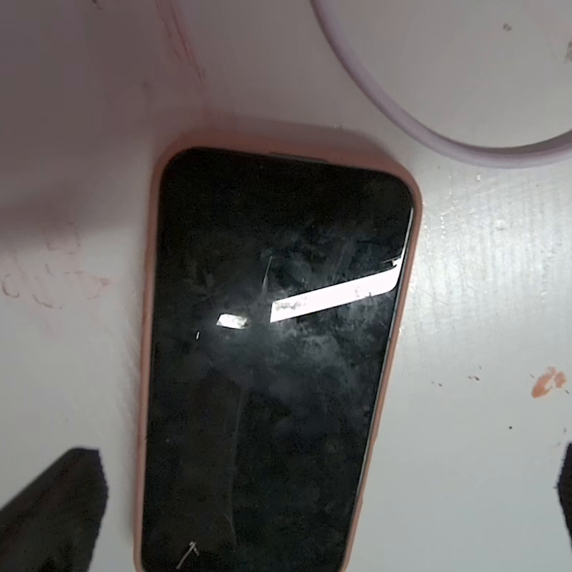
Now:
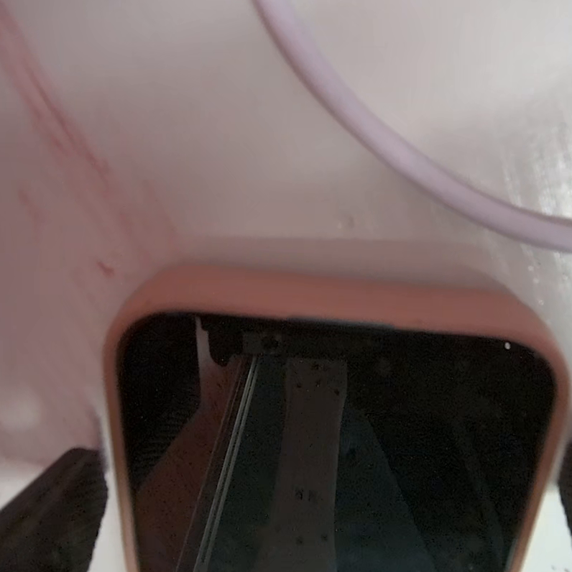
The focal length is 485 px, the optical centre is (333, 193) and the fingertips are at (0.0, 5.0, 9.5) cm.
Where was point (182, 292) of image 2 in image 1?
[218, 138]
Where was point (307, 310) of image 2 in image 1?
[287, 152]
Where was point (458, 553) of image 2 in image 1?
[360, 325]
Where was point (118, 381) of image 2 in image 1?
[159, 192]
